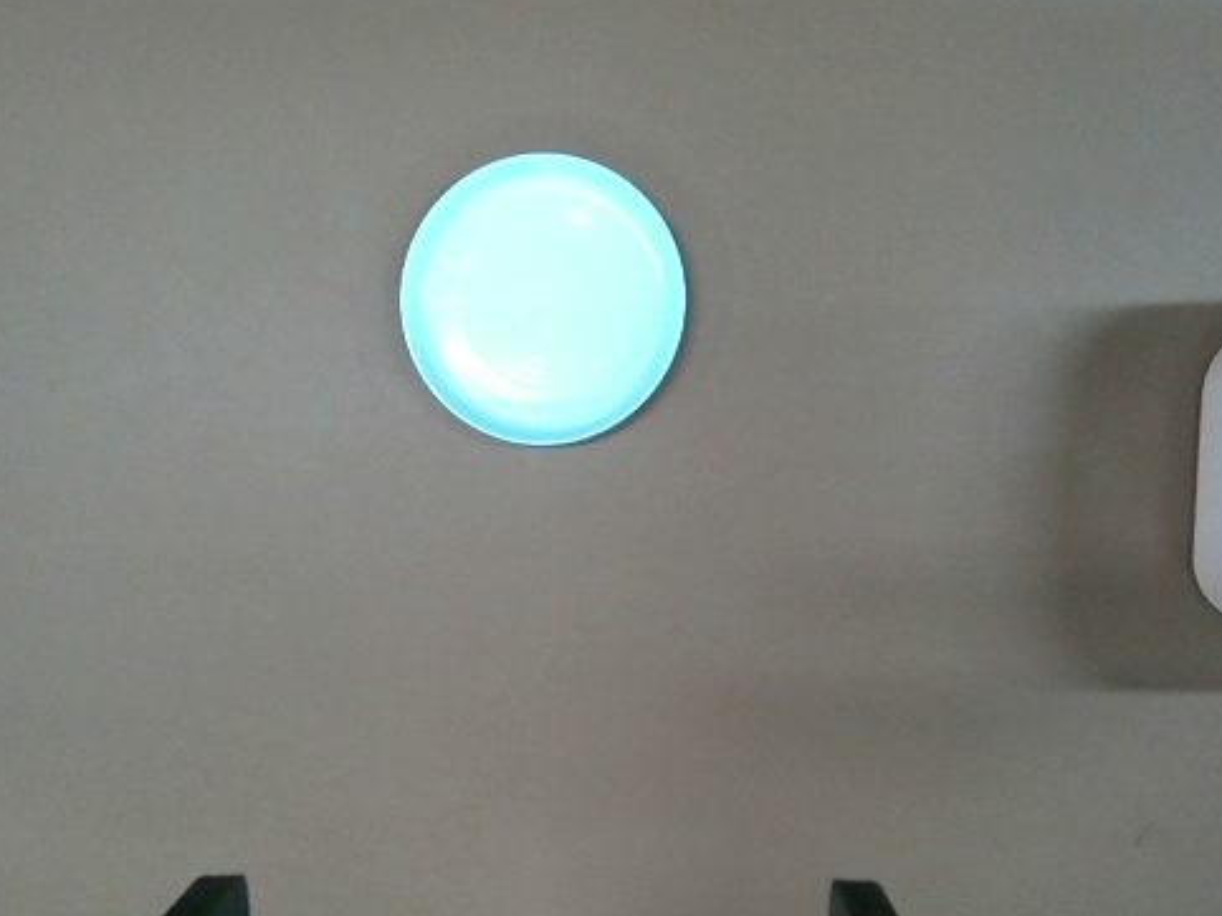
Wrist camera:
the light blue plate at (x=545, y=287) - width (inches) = 7.3
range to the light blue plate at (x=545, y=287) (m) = 0.646
